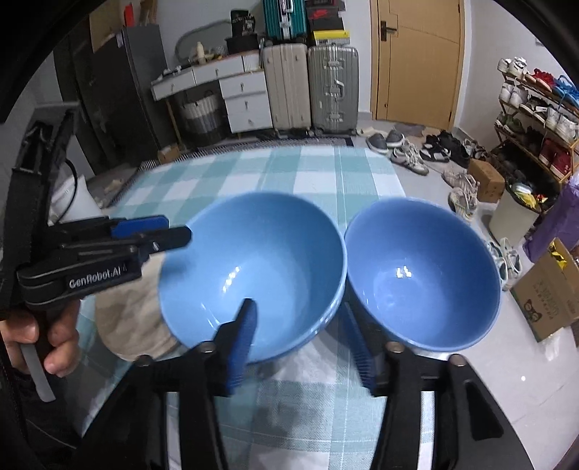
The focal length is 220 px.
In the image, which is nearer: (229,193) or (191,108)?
(229,193)

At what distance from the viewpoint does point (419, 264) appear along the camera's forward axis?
0.264 metres

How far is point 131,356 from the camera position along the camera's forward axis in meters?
0.219

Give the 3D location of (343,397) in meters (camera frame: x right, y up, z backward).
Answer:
(0.047, -0.160, -0.196)

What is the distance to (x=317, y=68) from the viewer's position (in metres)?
1.243

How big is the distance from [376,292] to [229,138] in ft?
6.873

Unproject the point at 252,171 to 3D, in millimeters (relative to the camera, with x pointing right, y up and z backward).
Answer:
(-113, 179, -486)

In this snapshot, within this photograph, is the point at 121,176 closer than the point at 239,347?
No

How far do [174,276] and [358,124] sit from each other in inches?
85.04

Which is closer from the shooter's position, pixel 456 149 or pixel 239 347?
pixel 239 347

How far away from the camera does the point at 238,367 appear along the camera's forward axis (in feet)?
0.241

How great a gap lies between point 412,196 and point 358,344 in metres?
1.285

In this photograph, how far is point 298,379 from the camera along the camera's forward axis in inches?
8.42

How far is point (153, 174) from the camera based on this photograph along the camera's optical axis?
0.566 meters

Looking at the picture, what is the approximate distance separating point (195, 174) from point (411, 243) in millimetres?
528

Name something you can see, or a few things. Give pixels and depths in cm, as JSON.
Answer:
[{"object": "large bowl", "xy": [253, 264], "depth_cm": 25.3}]

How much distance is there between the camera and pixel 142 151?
1734 mm

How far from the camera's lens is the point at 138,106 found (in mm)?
1314
